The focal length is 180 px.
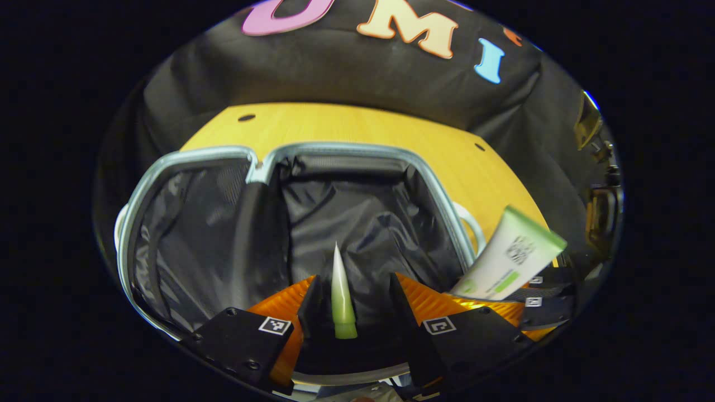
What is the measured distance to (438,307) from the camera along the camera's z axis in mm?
80

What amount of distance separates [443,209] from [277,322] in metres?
0.218

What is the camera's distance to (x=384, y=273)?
0.664ft

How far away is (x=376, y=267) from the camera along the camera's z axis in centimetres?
20.6

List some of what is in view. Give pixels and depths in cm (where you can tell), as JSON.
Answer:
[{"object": "small green-white tube", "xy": [339, 296], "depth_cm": 15.3}, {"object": "wooden table", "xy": [363, 123], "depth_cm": 46.4}, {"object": "open suitcase", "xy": [184, 156]}]

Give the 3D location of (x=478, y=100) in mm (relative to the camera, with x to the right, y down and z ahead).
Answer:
(492, -485, 480)

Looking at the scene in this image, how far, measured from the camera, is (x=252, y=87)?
379mm

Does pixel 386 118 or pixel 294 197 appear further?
pixel 386 118

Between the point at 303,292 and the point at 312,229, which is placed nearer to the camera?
the point at 303,292

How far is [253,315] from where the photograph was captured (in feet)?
0.201

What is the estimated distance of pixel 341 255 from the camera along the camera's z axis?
0.207 meters

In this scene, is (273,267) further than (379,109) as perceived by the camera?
No

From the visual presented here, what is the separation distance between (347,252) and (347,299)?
0.232 ft

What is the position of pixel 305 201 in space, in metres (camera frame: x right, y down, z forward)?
(-0.074, -0.006, 0.244)

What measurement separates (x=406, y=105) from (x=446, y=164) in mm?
311

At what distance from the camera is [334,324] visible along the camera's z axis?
0.138 metres

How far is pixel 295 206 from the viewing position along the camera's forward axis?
0.235 metres

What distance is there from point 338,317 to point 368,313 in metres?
0.043
